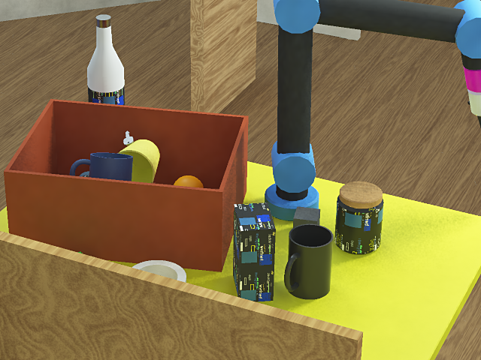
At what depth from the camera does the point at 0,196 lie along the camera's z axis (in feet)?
12.922

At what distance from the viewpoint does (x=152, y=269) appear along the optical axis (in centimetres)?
229.7

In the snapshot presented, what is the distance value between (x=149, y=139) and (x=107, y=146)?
3.57 inches

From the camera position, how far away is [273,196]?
8.309ft

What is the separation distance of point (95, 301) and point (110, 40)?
0.950 meters

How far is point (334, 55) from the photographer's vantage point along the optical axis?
4875mm

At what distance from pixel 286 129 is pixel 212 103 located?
1.940 metres

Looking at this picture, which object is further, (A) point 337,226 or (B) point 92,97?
(B) point 92,97

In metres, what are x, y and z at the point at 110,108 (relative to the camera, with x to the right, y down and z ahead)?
(-0.259, -0.142, 2.565)

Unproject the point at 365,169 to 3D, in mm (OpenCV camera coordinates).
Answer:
(398, -32, 4117)

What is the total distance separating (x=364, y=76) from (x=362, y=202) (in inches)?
94.95

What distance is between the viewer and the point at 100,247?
2376mm

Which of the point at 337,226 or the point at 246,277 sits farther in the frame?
the point at 337,226

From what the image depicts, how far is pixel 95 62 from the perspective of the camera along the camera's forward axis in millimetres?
2643

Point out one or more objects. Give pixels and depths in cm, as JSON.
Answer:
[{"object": "box", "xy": [254, 251], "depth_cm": 222.7}, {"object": "mug", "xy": [309, 262], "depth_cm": 225.0}]

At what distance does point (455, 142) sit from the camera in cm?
429.0

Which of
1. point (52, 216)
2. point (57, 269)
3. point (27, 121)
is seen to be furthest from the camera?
point (27, 121)

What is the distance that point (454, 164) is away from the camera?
415.6cm
